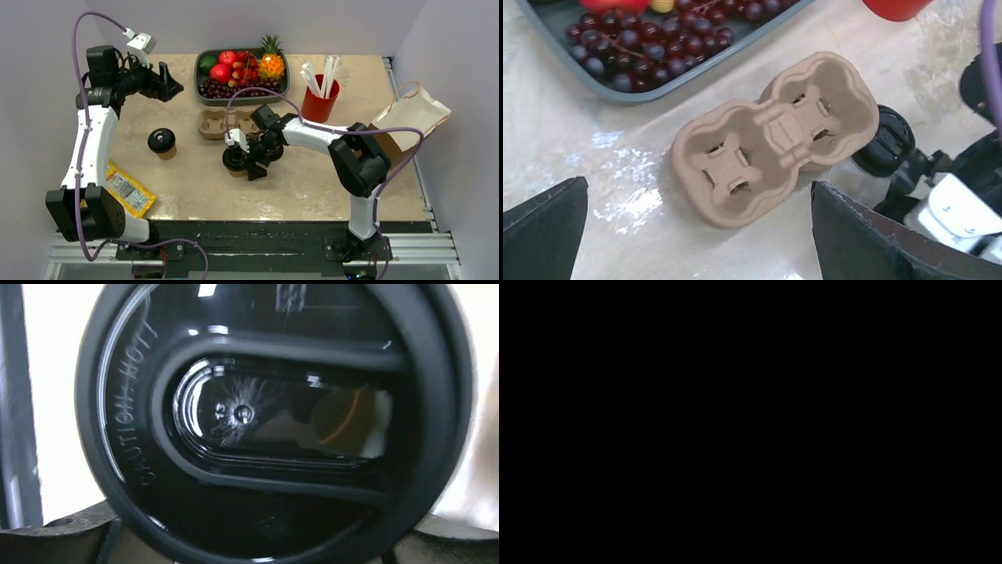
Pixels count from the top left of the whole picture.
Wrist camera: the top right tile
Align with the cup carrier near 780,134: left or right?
Looks like right.
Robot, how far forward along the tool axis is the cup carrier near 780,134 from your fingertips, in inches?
Roughly 6.4 in ahead of the tips.
